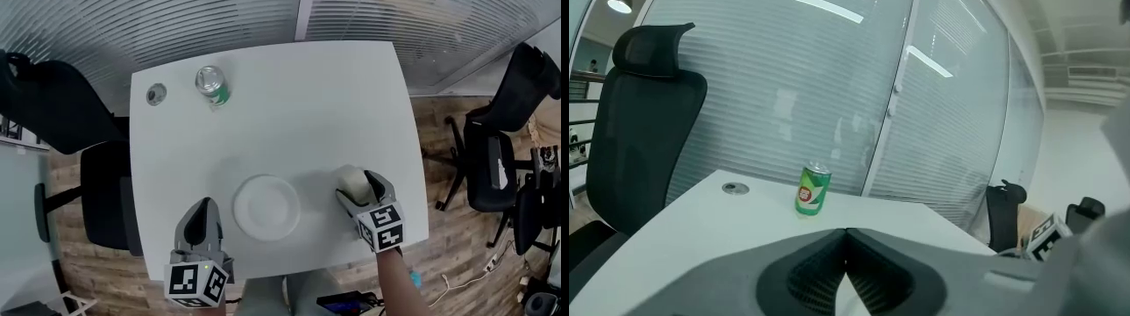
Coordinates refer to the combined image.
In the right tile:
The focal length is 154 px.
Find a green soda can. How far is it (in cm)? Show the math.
Position in the image: (814, 188)
Edges: (799, 185), (825, 192)
Apparent size = √((825 - 799)² + (192 - 185)²) = 27 px
Actual size ≈ 6.0 cm
Depth = focal length × actual size / apparent size = 154 × 6.0 / 27 = 34.2 cm
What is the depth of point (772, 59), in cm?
41.9
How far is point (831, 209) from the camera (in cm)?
39.5
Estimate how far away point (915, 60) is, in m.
0.563
